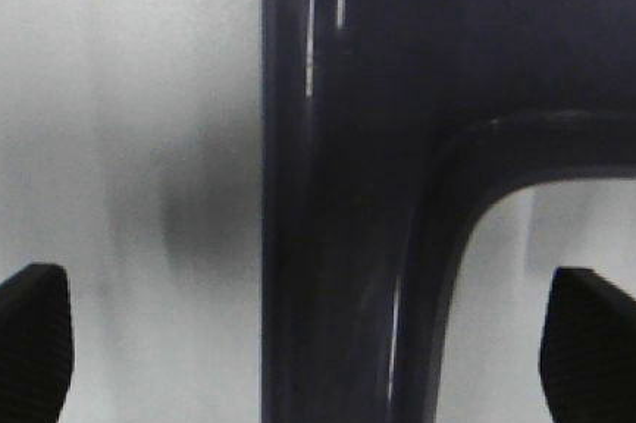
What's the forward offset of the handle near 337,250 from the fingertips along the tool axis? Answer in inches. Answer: 0.6 inches
